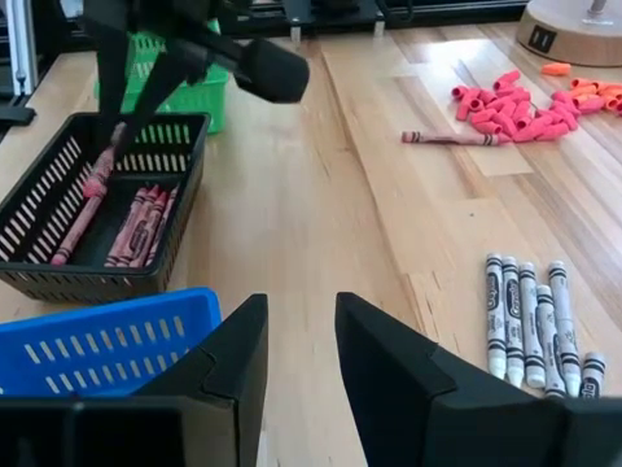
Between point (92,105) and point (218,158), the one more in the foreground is point (218,158).
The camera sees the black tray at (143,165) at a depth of 33.0 cm.
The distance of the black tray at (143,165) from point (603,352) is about 32.9 cm.
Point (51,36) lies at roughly 49.8 cm from the camera.
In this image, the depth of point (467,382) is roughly 6.5 cm.
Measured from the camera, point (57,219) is 27.8 cm away.
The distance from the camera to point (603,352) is 24.5 cm.
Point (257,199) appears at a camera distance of 32.4 cm.
